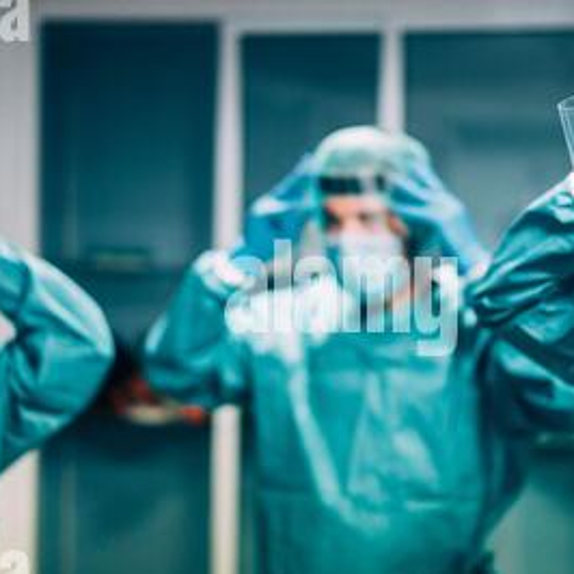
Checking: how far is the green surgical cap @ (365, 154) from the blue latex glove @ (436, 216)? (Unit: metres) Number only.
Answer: 0.12
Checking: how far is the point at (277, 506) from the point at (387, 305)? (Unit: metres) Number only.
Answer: 0.31
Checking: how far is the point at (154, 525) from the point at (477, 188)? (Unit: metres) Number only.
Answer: 0.78
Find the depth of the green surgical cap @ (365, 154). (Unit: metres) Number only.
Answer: 2.35
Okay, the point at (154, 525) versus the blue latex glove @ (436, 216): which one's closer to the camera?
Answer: blue latex glove @ (436, 216)
